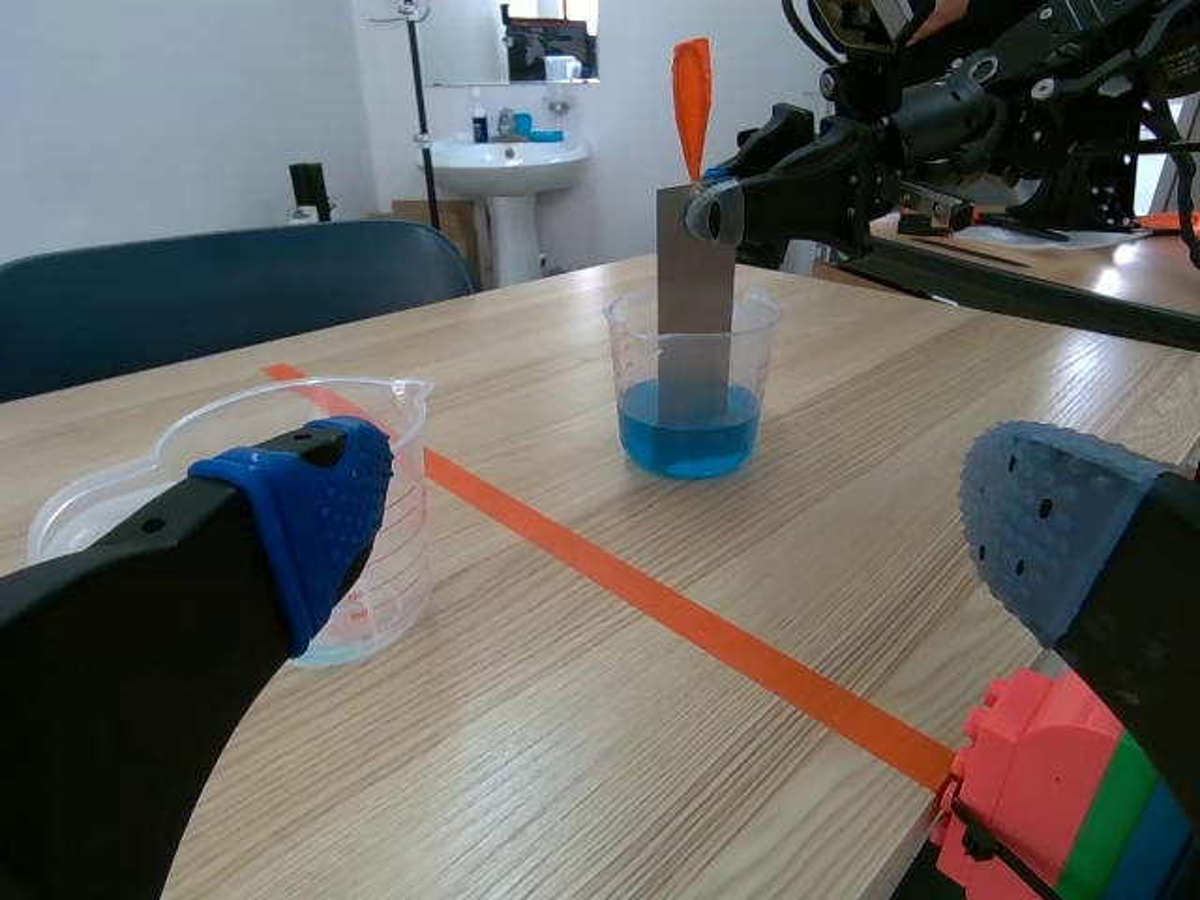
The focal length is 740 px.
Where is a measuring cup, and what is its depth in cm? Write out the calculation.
Location: (694, 439)
Endpoints: (617, 387), (765, 384)
Size in the image = √((765 - 617)² + (387 - 384)²) = 148 px
Actual size ≈ 7.7 cm
Depth = focal length × actual size / size in the image = 740 × 7.7 / 148 = 38.5 cm
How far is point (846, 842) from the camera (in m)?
0.206
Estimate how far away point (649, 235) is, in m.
2.429
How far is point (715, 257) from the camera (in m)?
0.364
